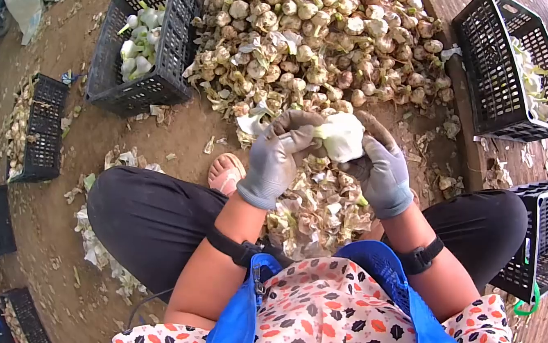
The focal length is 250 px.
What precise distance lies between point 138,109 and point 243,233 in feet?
2.303

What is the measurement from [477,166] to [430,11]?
22.07 inches

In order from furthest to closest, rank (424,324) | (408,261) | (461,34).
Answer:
(461,34), (408,261), (424,324)

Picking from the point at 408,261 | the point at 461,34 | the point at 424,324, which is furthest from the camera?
the point at 461,34

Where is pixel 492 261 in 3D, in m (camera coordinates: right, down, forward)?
(0.343, 0.139, 0.268)

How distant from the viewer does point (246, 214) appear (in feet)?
1.066

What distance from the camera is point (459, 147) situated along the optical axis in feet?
2.301

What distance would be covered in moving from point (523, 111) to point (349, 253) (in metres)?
0.554

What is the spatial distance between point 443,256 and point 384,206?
11.7 cm

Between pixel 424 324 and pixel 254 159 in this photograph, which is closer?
pixel 424 324

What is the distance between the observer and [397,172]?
1.022 feet

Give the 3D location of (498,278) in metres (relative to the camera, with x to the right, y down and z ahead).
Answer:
(0.647, 0.305, 0.464)

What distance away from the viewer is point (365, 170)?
36.5 centimetres

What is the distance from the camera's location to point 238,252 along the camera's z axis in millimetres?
328

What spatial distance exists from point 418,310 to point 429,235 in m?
0.157

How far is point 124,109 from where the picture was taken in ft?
2.523

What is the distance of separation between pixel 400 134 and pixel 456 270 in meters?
0.521

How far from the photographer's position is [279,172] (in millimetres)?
312

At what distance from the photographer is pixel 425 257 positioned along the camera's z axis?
0.935 ft

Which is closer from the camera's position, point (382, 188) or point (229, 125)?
point (382, 188)

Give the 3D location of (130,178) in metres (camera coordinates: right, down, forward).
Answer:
(-0.219, 0.006, 0.338)

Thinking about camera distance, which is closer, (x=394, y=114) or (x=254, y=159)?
(x=254, y=159)

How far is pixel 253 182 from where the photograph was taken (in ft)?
1.047
